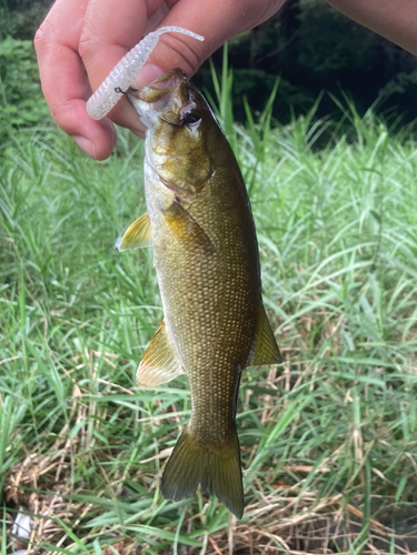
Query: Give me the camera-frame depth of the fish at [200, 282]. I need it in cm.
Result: 27.3 cm, roughly.
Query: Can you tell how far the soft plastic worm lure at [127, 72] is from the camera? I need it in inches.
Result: It's roughly 10.1 in from the lens.
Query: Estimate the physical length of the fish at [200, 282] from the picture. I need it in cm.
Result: Looks like 20.4 cm.
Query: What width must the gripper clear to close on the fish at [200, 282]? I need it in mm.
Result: Approximately 44 mm.
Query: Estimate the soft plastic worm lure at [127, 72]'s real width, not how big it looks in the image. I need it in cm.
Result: It measures about 0.9 cm.
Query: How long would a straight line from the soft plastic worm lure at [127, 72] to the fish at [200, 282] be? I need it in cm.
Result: I get 9.5 cm.
